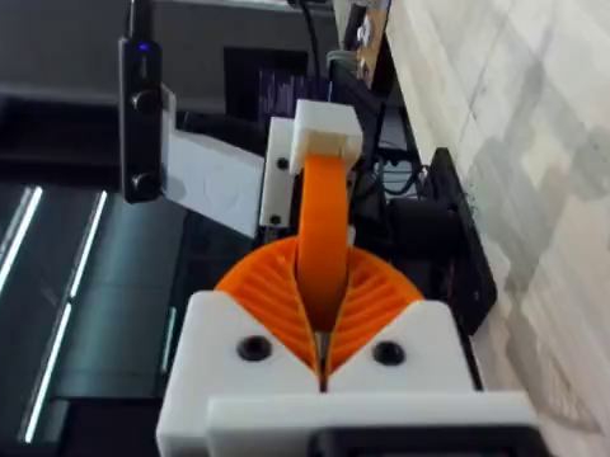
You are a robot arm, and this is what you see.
shallower of the point at column 228, row 22 and the point at column 597, row 319: the point at column 597, row 319
shallower of the point at column 104, row 342 and the point at column 520, row 174: the point at column 520, row 174
shallower of the point at column 502, row 356 and the point at column 188, row 36: the point at column 502, row 356
the point at column 125, row 277 range from camera: 3.4 m
real distance the point at column 125, row 277 to the point at column 520, row 174: 3.4 m
